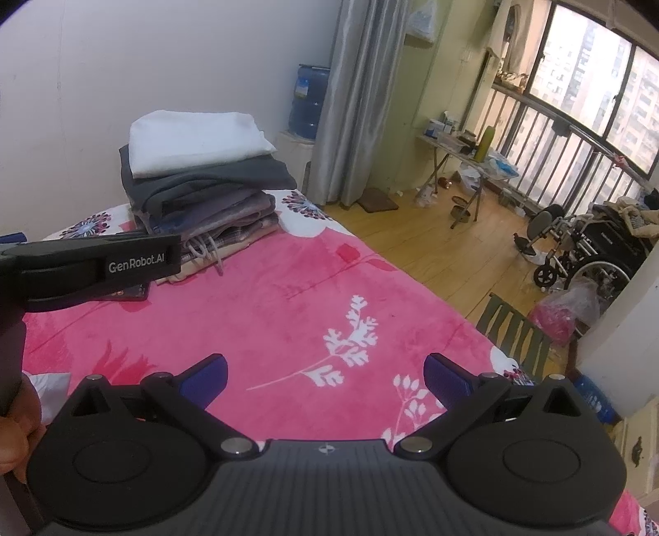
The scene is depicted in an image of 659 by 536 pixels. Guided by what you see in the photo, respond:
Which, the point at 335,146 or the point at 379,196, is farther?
the point at 379,196

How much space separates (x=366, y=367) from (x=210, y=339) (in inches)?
8.82

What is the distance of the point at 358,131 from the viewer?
1382 mm

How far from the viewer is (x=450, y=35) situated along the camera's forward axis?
1.222 m

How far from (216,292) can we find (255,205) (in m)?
0.157

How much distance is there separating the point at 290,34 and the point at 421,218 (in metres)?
1.309

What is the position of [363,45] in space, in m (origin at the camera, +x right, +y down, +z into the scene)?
(0.138, -1.074, 1.083)

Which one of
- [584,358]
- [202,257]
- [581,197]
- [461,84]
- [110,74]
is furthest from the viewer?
[581,197]

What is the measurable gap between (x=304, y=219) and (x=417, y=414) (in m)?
0.438

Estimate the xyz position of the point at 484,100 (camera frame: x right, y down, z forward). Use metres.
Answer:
(1.213, -1.448, 1.915)

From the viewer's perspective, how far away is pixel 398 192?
1.955m

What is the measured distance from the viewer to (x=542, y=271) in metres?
1.612

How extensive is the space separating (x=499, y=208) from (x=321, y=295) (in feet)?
8.127

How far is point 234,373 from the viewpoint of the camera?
1.236 ft

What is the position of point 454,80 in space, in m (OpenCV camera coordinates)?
(0.782, -1.292, 1.542)

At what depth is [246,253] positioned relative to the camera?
53.0 centimetres

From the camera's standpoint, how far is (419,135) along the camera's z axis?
5.463 feet

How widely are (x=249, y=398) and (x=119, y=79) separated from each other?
3.908ft

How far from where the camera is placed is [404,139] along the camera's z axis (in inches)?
64.43

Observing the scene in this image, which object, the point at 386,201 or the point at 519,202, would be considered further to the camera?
the point at 519,202

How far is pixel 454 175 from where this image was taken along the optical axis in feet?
8.045

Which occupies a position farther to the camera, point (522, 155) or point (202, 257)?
point (522, 155)

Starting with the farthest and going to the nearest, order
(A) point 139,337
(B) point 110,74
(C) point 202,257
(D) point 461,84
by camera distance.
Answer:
(D) point 461,84 > (B) point 110,74 > (C) point 202,257 > (A) point 139,337
